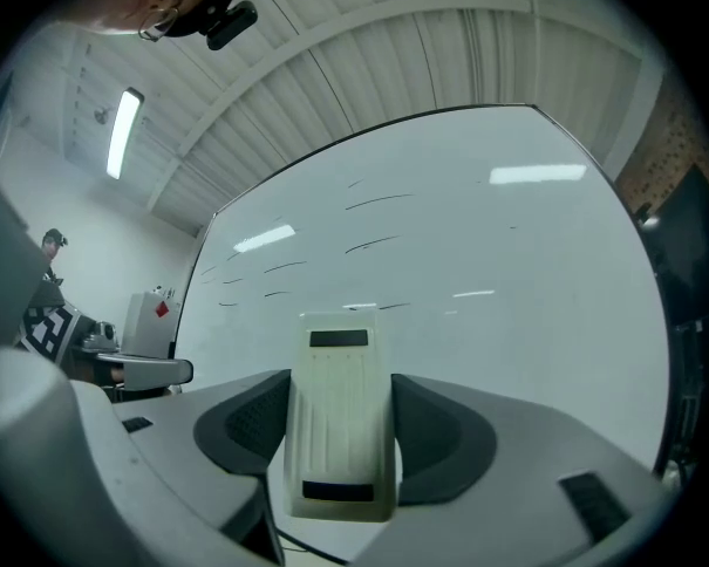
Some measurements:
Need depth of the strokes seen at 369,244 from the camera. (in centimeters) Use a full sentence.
The strokes seen at 369,244 is at a depth of 25.7 centimetres.
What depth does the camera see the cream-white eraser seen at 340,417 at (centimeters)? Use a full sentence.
The camera is separated from the cream-white eraser seen at 340,417 by 7.2 centimetres.
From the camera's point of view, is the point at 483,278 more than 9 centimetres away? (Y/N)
Y
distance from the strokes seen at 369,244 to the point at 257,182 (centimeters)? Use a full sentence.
A string stretched from the strokes seen at 369,244 to the point at 257,182 would measure 202.5 centimetres.
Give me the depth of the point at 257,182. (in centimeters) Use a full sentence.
From the viewpoint of this photo, the point at 257,182 is 162.0 centimetres away.
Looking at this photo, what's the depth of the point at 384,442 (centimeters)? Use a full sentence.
From where the picture was taken, the point at 384,442 is about 6.6 centimetres away.
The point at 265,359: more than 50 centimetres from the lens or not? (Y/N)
N
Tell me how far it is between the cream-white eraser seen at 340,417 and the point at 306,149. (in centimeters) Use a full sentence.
Taking depth into account, the cream-white eraser seen at 340,417 and the point at 306,149 are 183.5 centimetres apart.
